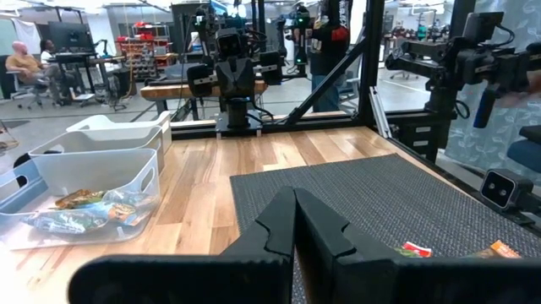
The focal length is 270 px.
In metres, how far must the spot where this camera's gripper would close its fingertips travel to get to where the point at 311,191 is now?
0.363

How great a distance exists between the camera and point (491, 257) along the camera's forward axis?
0.973 ft

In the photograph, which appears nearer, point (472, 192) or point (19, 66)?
point (472, 192)

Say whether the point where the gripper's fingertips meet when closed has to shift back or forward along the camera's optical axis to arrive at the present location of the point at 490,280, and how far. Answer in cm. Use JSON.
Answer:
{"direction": "back", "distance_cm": 7.4}

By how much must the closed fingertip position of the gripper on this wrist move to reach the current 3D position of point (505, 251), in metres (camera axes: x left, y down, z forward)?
(-0.247, 0.088, 0.190)

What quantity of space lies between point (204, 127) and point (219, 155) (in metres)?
0.202

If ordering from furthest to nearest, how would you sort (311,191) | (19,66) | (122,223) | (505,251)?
1. (19,66)
2. (311,191)
3. (122,223)
4. (505,251)

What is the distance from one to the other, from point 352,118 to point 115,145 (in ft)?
2.008

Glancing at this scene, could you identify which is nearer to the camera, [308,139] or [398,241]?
[398,241]

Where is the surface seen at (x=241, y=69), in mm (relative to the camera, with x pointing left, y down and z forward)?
(61, -166, 535)

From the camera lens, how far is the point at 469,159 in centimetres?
228.1

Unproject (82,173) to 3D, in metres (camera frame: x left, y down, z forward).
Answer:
(0.322, 0.032, 0.459)

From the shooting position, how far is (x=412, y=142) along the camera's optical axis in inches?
32.85

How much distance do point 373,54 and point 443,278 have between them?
0.785 metres

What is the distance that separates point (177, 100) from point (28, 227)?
1.694m

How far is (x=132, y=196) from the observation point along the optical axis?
383 millimetres

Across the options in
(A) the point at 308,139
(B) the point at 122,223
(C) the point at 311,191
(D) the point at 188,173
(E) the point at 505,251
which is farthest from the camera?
(A) the point at 308,139

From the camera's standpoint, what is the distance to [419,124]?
2.678 feet

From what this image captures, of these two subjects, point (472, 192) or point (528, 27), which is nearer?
point (472, 192)

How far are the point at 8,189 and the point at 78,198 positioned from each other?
0.098 m

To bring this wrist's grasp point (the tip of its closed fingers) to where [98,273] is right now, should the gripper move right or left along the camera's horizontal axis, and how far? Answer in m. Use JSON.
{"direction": "left", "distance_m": 0.032}

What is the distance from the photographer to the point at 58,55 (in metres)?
3.949

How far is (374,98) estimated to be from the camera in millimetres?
747

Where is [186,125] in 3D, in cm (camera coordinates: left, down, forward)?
(25.6, -8.6, 81.1)

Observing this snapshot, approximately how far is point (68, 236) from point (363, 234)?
1.414 ft

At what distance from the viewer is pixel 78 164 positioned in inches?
17.79

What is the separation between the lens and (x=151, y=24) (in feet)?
12.281
